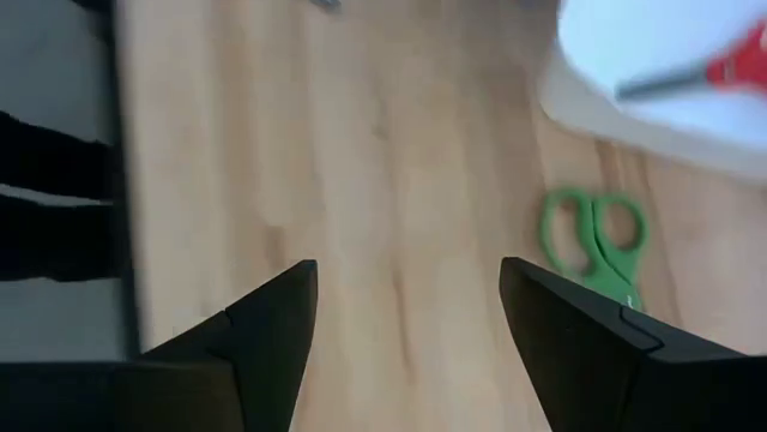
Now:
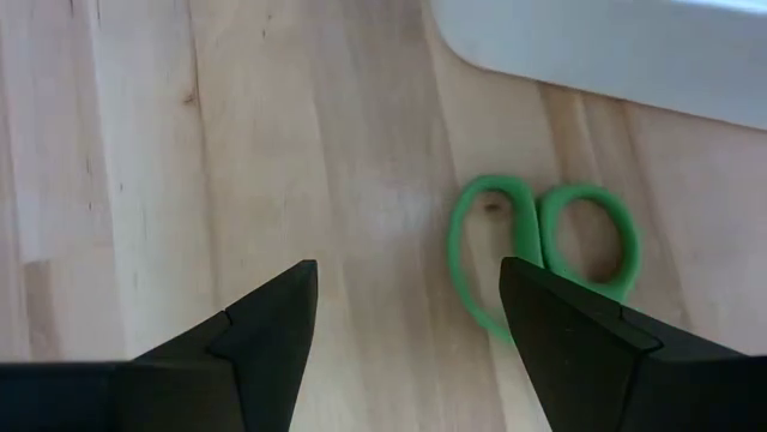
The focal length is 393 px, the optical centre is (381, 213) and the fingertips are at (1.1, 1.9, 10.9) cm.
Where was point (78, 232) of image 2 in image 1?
[303, 211]
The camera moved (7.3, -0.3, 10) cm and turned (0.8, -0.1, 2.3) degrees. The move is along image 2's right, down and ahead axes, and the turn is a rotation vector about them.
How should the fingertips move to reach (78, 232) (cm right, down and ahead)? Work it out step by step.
Same point in image 1: (303, 211)
Lens distortion: small
With the camera's turn undone = (303, 211) rotated by (-0.8, 0.1, -2.3) degrees = (304, 220)
Shift in x = 304 − 78 = 226 px
Pixels from centre = 304 − 381 = -77 px
Depth = (focal length × move right − pixels from centre × move ahead) / shift = (393 × 7.3 − (-77) × 10) / 226 = (2868.9 − (-770)) / 226 = 3638.9 / 226 = 16.1 cm
Right of the camera ≈ -12.6 cm
Down from the camera ≈ 0.8 cm
Offset = (right, down, depth) − fingertips = (-12.6, 0.8, 16.1) − (1.1, 1.9, 10.9) = (-13.7, -1.1, 5.2) cm
Between the fingers? no
